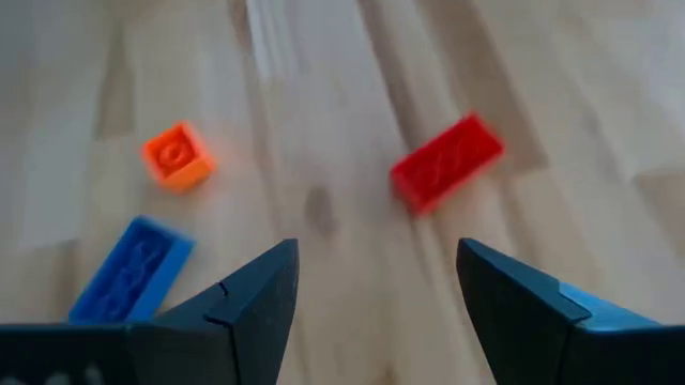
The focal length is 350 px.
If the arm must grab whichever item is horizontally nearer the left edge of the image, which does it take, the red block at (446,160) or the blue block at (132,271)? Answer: the blue block
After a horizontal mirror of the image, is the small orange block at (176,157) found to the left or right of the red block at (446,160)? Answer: right
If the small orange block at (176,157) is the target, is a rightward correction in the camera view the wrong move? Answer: yes
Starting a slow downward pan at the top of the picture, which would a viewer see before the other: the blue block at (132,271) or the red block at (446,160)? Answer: the red block
